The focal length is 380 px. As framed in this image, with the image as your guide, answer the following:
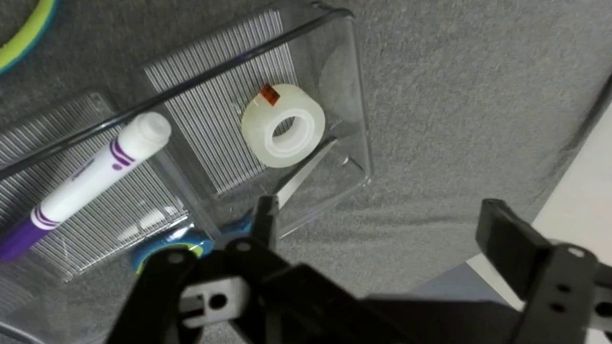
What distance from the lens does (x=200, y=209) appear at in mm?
282

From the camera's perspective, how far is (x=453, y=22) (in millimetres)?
299

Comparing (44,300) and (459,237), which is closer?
(44,300)

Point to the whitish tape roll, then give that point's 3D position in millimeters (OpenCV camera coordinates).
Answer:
(283, 125), at (-16, -33, 269)

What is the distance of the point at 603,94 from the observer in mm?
521

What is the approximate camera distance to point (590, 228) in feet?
2.102

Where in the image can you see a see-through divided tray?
(203,134)

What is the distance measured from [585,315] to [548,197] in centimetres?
70.5

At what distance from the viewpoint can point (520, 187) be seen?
58.8cm

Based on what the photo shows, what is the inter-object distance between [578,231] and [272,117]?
0.666 metres

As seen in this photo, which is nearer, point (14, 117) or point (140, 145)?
point (140, 145)

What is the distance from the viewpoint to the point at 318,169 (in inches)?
12.47

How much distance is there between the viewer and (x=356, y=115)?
10.30 inches

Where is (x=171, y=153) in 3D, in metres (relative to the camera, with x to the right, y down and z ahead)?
(-0.086, -0.012, 0.243)

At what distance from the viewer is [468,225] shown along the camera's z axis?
1.888ft

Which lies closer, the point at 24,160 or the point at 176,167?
the point at 24,160

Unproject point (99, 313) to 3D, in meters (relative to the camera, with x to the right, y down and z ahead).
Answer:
(-0.160, 0.110, 0.298)

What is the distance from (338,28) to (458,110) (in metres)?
0.234

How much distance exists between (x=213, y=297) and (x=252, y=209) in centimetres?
20.0
